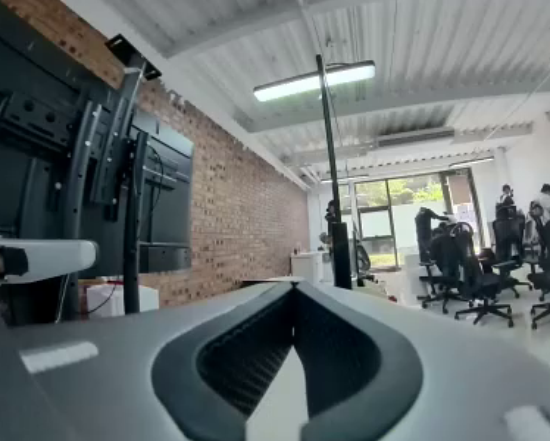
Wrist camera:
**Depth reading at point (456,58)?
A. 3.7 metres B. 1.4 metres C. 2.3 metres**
B

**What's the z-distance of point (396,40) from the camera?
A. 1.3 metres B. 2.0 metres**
A

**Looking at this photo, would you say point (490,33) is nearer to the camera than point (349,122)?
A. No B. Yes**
B

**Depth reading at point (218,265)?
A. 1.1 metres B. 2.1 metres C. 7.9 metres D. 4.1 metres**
B

